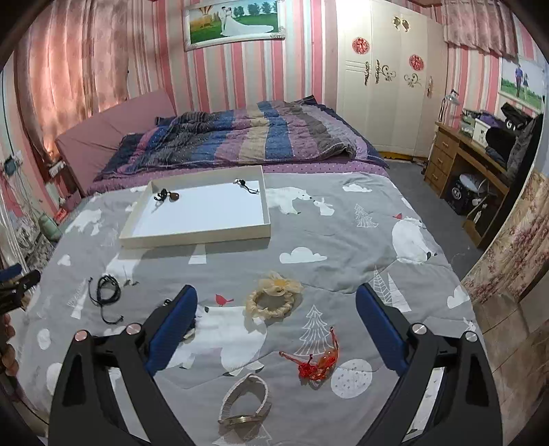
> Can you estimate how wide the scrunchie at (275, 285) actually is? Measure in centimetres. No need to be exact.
Looks like 6 centimetres.
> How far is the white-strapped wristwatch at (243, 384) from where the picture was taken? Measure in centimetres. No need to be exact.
The depth is 20 centimetres.
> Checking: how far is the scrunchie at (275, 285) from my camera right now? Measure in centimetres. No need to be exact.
Approximately 30 centimetres.
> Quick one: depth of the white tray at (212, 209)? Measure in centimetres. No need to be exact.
47 centimetres or so.
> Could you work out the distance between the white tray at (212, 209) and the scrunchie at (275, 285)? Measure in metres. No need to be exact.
Estimated: 0.26 metres.
